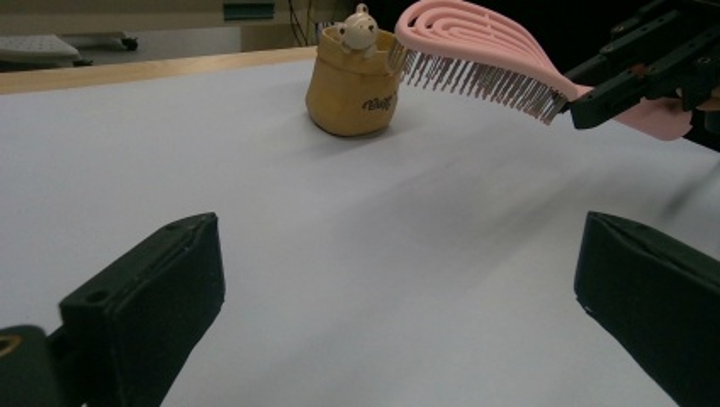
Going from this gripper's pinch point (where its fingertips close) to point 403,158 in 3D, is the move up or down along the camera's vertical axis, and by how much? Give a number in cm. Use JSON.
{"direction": "up", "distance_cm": 4.7}

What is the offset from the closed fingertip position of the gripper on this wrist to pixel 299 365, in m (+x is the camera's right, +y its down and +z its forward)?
(-0.037, 0.067, 0.055)

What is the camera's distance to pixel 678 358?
0.065 meters

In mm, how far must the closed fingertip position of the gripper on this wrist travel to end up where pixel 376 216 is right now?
146

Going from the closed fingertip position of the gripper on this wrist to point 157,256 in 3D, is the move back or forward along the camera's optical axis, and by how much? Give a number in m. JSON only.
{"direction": "back", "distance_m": 0.046}

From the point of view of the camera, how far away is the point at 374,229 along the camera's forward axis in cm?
24.8

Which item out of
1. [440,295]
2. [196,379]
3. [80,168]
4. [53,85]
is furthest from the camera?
[53,85]

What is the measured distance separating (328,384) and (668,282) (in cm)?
13.8

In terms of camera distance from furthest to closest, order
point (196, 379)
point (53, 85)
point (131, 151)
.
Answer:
point (53, 85) → point (131, 151) → point (196, 379)

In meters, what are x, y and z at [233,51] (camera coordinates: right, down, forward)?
(-0.702, -0.842, 2.028)

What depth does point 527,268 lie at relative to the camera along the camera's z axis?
245 millimetres

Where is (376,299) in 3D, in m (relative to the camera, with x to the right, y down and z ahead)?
(0.009, 0.053, 0.205)

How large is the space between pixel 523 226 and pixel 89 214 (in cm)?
29.1

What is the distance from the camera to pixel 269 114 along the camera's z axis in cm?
34.4

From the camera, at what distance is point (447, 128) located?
15.26 inches

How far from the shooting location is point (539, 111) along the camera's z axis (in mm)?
230

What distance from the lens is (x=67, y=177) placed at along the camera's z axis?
0.235 metres

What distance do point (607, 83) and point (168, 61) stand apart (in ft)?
1.471

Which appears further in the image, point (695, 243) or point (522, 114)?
point (522, 114)

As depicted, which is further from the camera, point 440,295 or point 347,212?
point 347,212

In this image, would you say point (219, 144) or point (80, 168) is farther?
point (219, 144)

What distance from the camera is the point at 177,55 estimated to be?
1.887 m

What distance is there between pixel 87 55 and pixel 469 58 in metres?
2.125

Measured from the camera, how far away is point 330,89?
0.310 meters

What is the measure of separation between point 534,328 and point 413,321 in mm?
71

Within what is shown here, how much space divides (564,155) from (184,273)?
1.330 feet

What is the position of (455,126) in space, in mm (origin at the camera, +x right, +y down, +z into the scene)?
(102, -83, 396)
